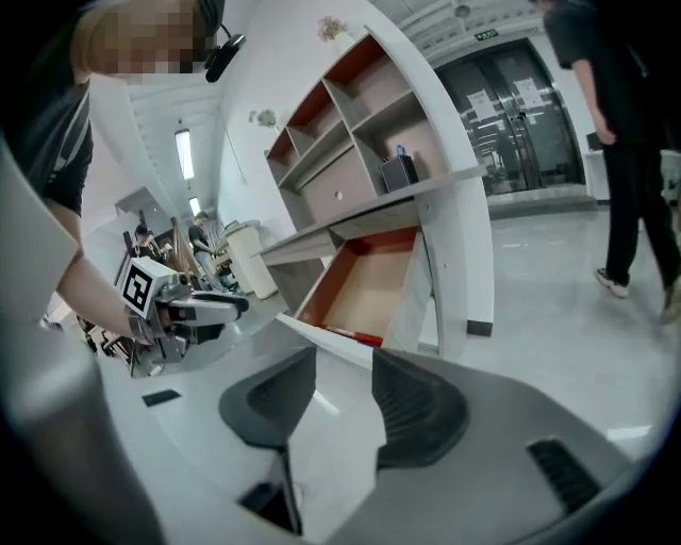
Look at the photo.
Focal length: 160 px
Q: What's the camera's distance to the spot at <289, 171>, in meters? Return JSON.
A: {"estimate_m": 0.53}
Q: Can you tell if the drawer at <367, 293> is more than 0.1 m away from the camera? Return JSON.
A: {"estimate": true}
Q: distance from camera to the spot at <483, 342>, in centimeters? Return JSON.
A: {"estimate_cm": 41}
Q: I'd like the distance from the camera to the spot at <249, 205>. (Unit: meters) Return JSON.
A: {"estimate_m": 1.32}
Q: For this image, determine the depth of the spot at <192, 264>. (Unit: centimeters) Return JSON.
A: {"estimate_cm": 213}
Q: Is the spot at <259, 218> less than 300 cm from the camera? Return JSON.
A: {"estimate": true}
